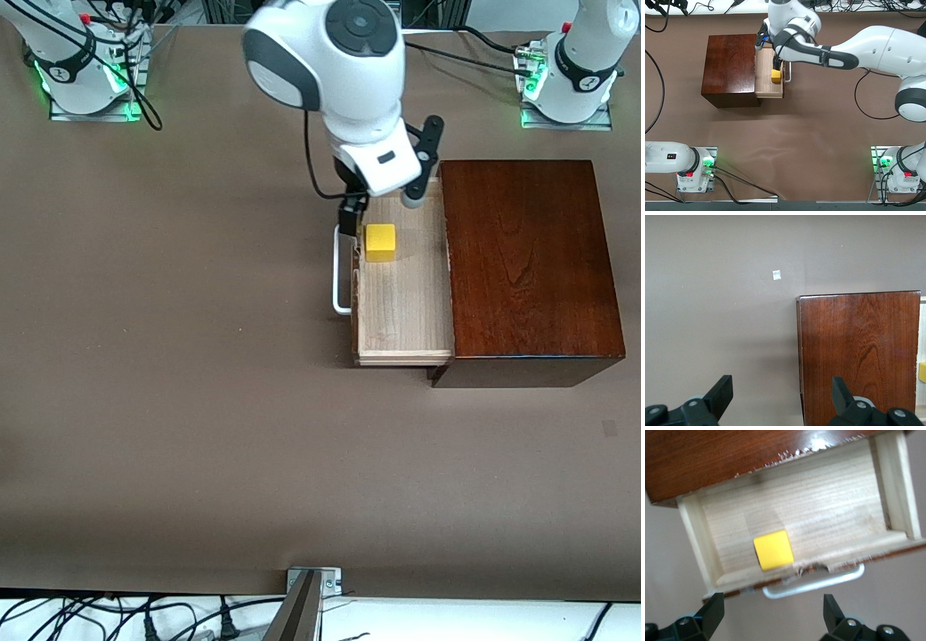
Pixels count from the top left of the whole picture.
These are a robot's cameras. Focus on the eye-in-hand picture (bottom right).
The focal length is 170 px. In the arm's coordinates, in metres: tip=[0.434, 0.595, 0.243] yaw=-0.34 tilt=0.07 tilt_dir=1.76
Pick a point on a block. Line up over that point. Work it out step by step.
Block: pixel (773, 550)
Going straight down, the gripper lands at: (780, 574)
Error right in the picture ≈ -0.010 m
Error up in the picture ≈ 0.036 m
Picture right, in the arm's axes = (cos(yaw), sin(yaw)) = (cos(-0.34), sin(-0.34)) = (0.943, -0.333)
Picture up, in the arm's axes = (-sin(yaw), cos(yaw)) = (0.333, 0.943)
Move = error right × picture right + error up × picture up = -0.010 × (0.943, -0.333) + 0.036 × (0.333, 0.943) = (0.003, 0.037) m
New position = tip + move = (0.434, 0.595) + (0.003, 0.037) = (0.437, 0.632) m
Distance to move = √(0.003² + 0.037²) = 0.037 m
Lined up to begin with (within 0.02 m)? 0.037 ≥ 0.02, so no
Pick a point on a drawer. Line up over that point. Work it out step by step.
Drawer: pixel (829, 514)
Going straight down, the gripper lands at: (780, 574)
Error right in the picture ≈ 0.081 m
Error up in the picture ≈ 0.089 m
Picture right, in the arm's axes = (cos(yaw), sin(yaw)) = (cos(-0.34), sin(-0.34)) = (0.943, -0.333)
Picture up, in the arm's axes = (-sin(yaw), cos(yaw)) = (0.333, 0.943)
Move = error right × picture right + error up × picture up = 0.081 × (0.943, -0.333) + 0.089 × (0.333, 0.943) = (0.106, 0.057) m
New position = tip + move = (0.434, 0.595) + (0.106, 0.057) = (0.540, 0.652) m
Distance to move = √(0.106² + 0.057²) = 0.120 m
Lined up to begin with (within 0.02 m)? 0.120 ≥ 0.02, so no
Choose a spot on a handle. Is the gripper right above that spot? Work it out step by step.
Handle: pixel (814, 581)
Going straight down, the gripper lands at: (780, 574)
Error right in the picture ≈ 0.053 m
Error up in the picture ≈ -0.025 m
Picture right, in the arm's axes = (cos(yaw), sin(yaw)) = (cos(-0.34), sin(-0.34)) = (0.943, -0.333)
Picture up, in the arm's axes = (-sin(yaw), cos(yaw)) = (0.333, 0.943)
Move = error right × picture right + error up × picture up = 0.053 × (0.943, -0.333) + (-0.025) × (0.333, 0.943) = (0.042, -0.041) m
New position = tip + move = (0.434, 0.595) + (0.042, -0.041) = (0.476, 0.554) m
Distance to move = √(0.042² + (-0.041)²) = 0.059 m
Lined up (within 0.02 m)? 0.059 ≥ 0.02, so no
